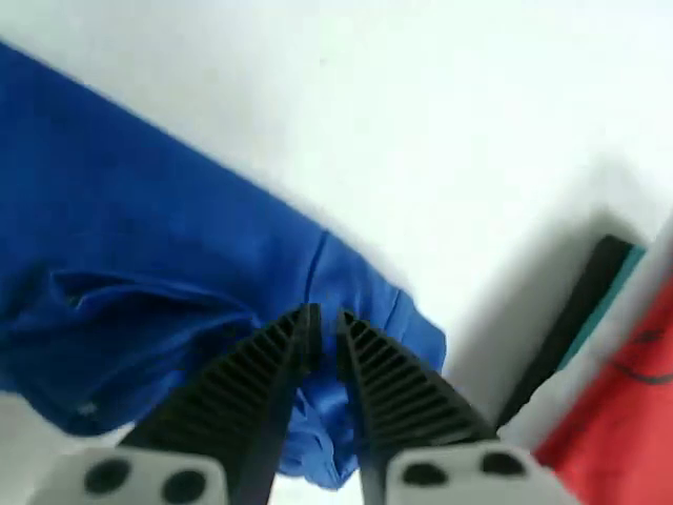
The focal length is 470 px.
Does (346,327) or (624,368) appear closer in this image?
(346,327)

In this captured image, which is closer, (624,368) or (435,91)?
(624,368)

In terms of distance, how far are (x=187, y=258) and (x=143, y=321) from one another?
0.030 m

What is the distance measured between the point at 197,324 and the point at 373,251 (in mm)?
79

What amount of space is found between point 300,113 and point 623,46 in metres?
0.149

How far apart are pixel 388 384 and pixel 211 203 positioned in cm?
12.2

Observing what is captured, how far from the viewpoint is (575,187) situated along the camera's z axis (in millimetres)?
216

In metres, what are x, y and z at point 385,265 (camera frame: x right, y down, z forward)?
(0.017, 0.006, 0.209)

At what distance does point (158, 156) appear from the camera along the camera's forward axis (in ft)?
0.635

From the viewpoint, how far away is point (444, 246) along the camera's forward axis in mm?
211

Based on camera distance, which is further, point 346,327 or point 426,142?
point 426,142

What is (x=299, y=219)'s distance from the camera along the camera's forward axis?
0.201 meters

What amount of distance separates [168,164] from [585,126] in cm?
18.2

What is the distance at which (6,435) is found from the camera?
19.7cm

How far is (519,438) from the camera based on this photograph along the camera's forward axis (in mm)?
185

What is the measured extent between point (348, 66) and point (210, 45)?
57 mm

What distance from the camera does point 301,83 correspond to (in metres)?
0.199

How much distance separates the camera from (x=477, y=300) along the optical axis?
8.45 inches

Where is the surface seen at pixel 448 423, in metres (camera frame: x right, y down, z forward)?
(0.019, 0.032, 0.088)

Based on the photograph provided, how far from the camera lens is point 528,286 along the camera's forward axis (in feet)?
0.710

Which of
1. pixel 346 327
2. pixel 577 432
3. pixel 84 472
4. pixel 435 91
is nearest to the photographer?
pixel 84 472

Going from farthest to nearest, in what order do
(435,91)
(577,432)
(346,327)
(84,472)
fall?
1. (435,91)
2. (577,432)
3. (346,327)
4. (84,472)

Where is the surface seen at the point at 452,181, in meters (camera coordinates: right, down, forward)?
(0.046, -0.032, 0.209)
